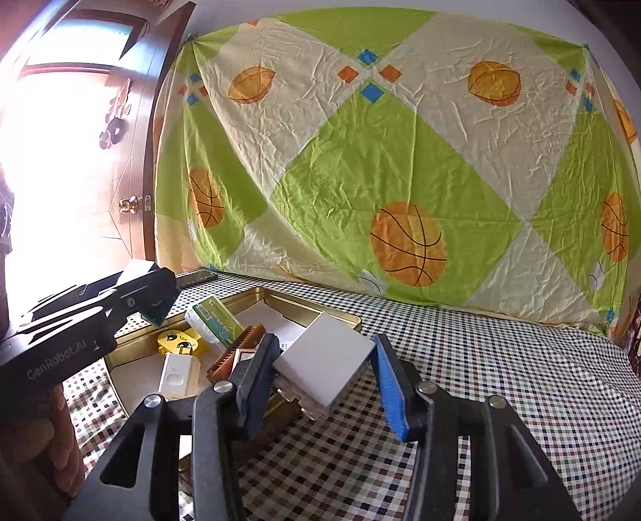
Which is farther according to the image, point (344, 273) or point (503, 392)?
point (344, 273)

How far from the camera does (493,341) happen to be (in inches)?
13.52

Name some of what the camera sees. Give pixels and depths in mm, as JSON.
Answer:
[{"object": "brown comb", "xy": [223, 364], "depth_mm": 234}, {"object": "yellow toy", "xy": [180, 341], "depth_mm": 251}, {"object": "green-labelled box", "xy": [214, 319], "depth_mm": 283}, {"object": "white charger", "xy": [176, 373], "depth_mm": 199}, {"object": "white square block", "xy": [324, 367], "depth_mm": 100}]

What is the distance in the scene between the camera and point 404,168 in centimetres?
40.8

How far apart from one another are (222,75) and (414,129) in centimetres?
53.5

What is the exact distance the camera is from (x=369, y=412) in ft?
0.722

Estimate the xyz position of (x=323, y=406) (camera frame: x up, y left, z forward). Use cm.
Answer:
(-5.3, 0.0, 8.9)

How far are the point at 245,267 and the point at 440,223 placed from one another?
0.458 meters

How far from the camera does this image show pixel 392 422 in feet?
0.241

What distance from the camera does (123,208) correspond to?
613mm

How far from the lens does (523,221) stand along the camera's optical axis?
34.8 centimetres

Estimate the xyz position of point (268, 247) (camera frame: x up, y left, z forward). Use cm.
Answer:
(6.7, 13.1, 57.1)

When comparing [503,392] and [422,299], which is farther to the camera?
[422,299]

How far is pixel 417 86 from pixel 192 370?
1.910ft

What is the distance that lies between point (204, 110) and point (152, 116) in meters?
0.251

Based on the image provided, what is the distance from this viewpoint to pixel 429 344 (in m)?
0.350

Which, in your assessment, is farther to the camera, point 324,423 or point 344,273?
point 344,273

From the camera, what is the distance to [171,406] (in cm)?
6.5
